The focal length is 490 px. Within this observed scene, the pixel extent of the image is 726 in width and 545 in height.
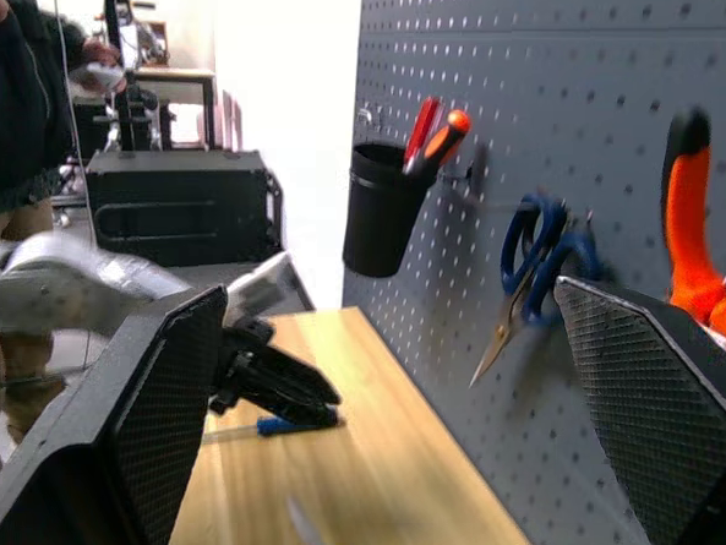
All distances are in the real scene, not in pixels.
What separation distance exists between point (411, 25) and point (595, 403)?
50.5cm

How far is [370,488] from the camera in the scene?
451mm

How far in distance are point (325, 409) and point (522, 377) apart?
0.570ft

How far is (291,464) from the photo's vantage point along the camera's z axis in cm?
47.1

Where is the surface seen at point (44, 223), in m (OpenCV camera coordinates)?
(-0.666, -0.102, 0.982)

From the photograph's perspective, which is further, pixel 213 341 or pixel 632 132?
pixel 632 132

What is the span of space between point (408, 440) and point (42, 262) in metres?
0.38

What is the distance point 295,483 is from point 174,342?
422mm

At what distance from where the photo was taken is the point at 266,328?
0.40 metres

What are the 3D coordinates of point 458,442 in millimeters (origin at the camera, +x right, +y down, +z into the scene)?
(102, 183, 522)

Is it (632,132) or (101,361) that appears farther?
(632,132)

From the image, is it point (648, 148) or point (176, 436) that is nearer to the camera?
point (176, 436)

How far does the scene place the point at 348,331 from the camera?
0.70m

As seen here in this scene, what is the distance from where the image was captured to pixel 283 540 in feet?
1.30

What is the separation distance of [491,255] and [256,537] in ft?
1.02

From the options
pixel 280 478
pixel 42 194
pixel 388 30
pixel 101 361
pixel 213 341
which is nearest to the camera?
pixel 101 361

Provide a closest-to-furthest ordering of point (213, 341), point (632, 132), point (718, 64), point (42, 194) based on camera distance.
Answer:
1. point (213, 341)
2. point (718, 64)
3. point (632, 132)
4. point (42, 194)

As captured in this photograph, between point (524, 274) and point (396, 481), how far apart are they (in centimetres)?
24.5

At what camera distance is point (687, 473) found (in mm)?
69

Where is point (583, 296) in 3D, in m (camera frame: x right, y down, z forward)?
(0.044, 0.005, 0.097)

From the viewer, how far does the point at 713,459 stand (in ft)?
0.21

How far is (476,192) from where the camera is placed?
1.432ft

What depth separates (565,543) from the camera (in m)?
0.38
